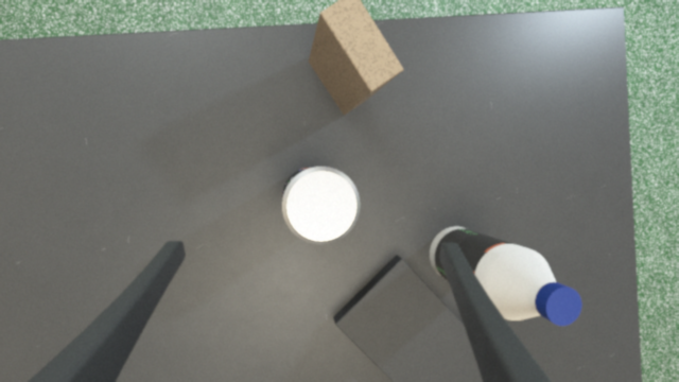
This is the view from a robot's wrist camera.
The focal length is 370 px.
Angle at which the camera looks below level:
81 degrees
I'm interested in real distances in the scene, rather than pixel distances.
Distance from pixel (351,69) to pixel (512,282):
22.3 cm
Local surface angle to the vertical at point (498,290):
30 degrees
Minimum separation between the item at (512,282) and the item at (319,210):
12.6 cm
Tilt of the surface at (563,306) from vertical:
90 degrees
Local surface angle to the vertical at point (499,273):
29 degrees
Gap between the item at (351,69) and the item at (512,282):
18.2 cm
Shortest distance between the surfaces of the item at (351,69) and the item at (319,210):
6.7 cm
